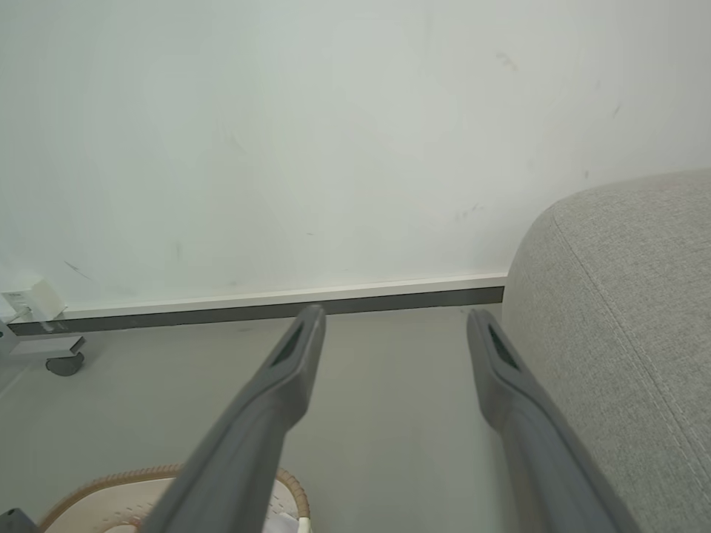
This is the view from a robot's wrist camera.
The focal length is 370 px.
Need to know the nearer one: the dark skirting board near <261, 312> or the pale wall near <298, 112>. the pale wall
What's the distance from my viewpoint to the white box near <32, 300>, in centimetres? approx. 85.7 centimetres
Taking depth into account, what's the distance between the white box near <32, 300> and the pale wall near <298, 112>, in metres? approx. 0.756 metres
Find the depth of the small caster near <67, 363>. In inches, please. approx. 31.6 inches
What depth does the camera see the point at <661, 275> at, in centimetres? approx. 21.2 centimetres
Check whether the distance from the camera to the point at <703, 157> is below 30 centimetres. no
